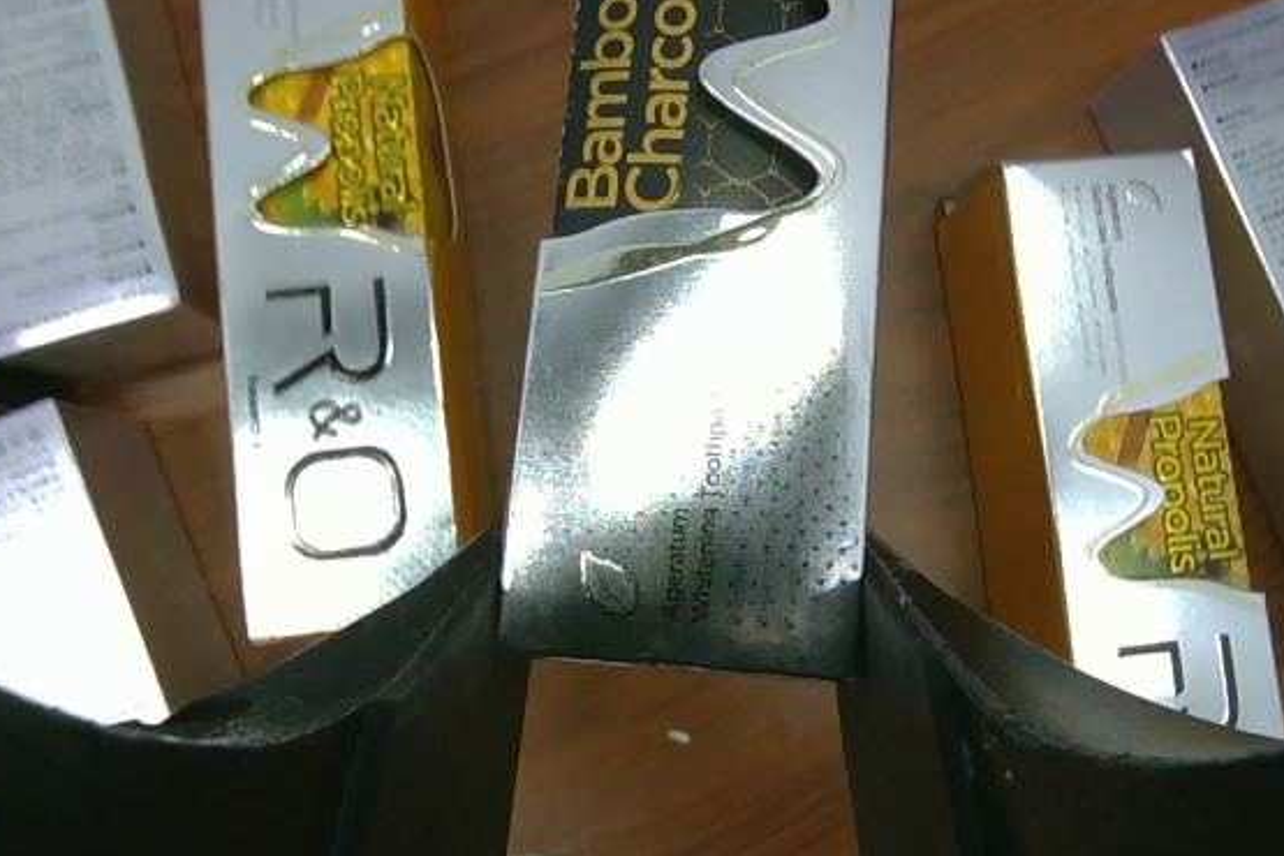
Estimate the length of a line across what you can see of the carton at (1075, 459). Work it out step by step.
Physical size: about 5.8 cm
Endpoints: (972, 474), (1226, 438)
Apparent size = sqrt((1226 - 972)^2 + (474 - 438)^2) = 257 px
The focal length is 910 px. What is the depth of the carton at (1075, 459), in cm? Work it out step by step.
Depth = focal length * physical size / apparent size = 910 * 5.8 / 257 = 20.5 cm
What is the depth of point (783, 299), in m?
0.123
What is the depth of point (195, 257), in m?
0.214
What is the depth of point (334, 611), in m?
0.190
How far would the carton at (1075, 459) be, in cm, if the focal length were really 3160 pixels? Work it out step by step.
Depth = focal length * physical size / apparent size = 3160 * 5.8 / 257 = 71.3 cm
